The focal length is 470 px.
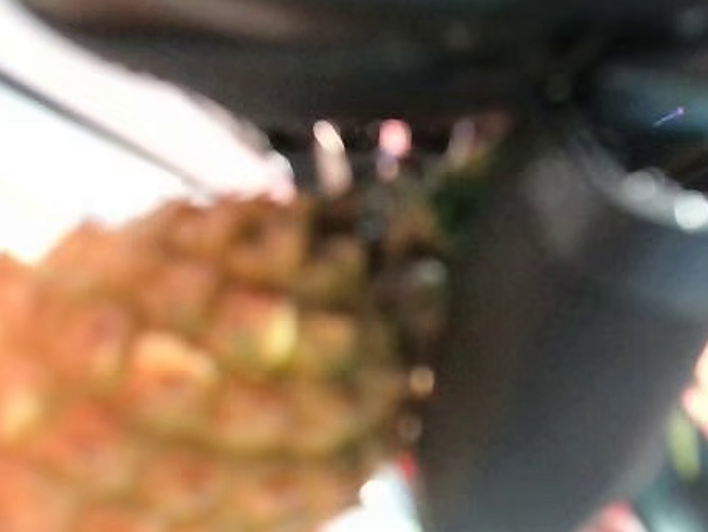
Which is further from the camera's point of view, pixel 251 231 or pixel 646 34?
pixel 251 231

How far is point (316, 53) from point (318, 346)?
0.049 meters

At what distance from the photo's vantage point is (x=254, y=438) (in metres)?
0.088

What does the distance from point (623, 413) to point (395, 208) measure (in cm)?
5.3

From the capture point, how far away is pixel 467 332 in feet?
0.227

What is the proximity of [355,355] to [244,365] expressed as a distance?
20 millimetres

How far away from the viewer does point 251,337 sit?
84mm

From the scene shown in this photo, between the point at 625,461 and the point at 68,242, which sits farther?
the point at 68,242

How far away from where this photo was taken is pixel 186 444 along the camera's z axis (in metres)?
0.090

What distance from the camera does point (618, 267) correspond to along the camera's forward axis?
0.049 metres

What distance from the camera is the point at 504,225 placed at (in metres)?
0.061

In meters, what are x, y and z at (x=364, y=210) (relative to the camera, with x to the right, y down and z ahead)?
(0.002, -0.011, 0.094)

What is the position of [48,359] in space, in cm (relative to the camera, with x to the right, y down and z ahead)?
(-5.4, 1.7, 9.0)

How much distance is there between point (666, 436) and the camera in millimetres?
63

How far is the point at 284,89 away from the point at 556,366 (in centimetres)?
5.2

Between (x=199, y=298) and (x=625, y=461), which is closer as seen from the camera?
(x=625, y=461)

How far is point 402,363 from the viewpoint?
0.086m

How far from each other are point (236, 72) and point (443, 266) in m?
0.045

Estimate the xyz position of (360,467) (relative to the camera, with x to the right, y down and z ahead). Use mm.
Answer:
(1, 38, 88)

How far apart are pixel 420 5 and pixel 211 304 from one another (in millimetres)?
60

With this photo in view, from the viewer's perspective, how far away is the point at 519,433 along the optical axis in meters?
0.065
